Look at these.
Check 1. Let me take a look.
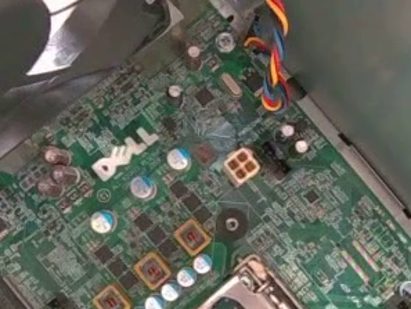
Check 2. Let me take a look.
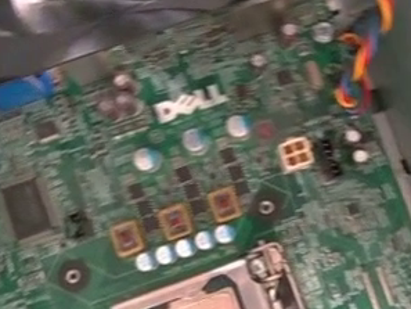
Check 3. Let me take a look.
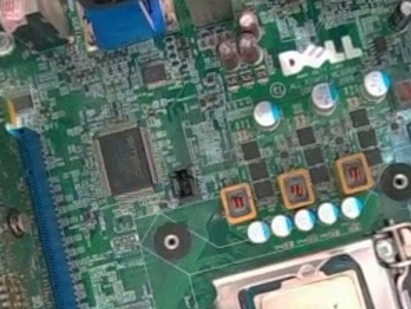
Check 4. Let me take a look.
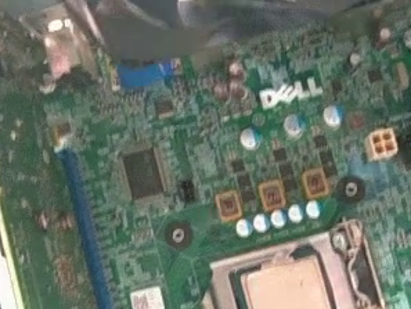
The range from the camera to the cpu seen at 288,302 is 21.7cm.
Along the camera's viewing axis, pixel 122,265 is 23.3cm out.
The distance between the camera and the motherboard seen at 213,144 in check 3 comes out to 18.0cm.
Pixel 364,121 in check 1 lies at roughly 19.7cm from the camera.
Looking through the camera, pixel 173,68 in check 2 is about 21.3cm away.
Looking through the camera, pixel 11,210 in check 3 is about 15.7cm away.
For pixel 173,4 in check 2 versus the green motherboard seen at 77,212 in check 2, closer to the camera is pixel 173,4 in check 2.
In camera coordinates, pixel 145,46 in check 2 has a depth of 21.5cm.
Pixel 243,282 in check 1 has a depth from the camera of 20.0cm.
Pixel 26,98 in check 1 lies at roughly 15.9cm from the camera.
